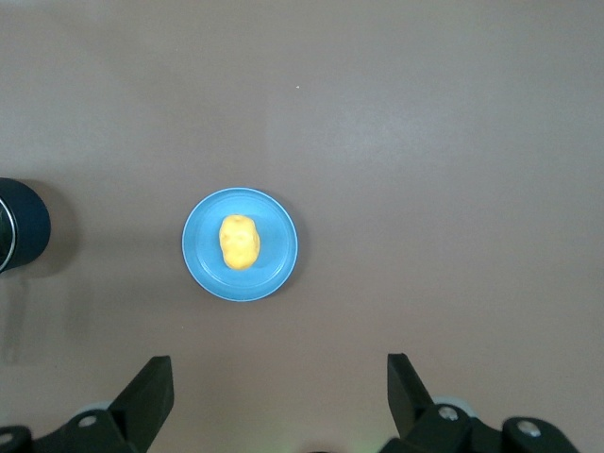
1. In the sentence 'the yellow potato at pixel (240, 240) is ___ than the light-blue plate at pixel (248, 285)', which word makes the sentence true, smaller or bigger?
Smaller.
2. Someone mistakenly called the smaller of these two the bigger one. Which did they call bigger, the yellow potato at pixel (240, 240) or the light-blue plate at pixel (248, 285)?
The yellow potato.
